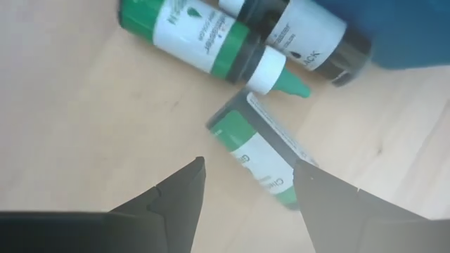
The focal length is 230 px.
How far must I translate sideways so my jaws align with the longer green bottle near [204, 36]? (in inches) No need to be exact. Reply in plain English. Measured left/right from the fingertips, the longer green bottle near [204, 36] sits 1 inch left.
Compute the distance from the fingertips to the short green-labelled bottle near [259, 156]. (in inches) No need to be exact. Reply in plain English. The separation between the fingertips and the short green-labelled bottle near [259, 156] measures 1 inch.
